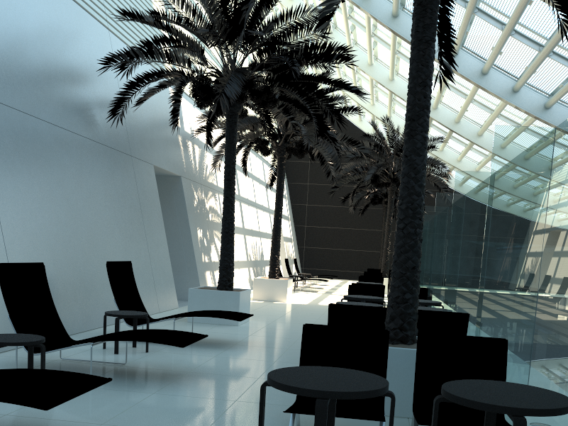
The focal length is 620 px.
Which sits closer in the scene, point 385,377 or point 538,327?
point 385,377

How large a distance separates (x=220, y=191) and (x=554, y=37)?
35.4 ft

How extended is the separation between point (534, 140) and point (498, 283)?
1.25 meters

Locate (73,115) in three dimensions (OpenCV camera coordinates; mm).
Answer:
(-3547, -1589, 11039)

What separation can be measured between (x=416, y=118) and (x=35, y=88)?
6.38m

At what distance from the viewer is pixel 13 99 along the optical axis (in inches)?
364

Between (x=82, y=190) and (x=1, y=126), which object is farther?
(x=82, y=190)

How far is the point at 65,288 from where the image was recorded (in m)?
9.43

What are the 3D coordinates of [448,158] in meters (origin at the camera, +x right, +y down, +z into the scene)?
(7.63, -2.48, 29.38)

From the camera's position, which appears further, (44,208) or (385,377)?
(44,208)

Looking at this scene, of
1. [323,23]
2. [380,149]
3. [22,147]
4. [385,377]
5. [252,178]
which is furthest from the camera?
[252,178]

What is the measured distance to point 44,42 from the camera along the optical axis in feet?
34.8

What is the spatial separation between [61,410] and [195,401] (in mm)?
1186

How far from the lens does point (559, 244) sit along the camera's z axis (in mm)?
4877

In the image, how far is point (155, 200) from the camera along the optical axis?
46.6 feet

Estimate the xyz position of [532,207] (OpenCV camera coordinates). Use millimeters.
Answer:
(2153, -49, 5398)

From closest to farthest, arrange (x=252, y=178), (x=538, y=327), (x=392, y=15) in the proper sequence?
(x=538, y=327), (x=392, y=15), (x=252, y=178)

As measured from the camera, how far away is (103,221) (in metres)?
11.3

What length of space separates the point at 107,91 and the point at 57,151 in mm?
2906

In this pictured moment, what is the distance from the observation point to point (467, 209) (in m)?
8.24

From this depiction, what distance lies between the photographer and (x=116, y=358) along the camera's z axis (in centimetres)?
761

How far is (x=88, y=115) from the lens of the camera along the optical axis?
11674 millimetres

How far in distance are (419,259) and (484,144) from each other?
1847cm
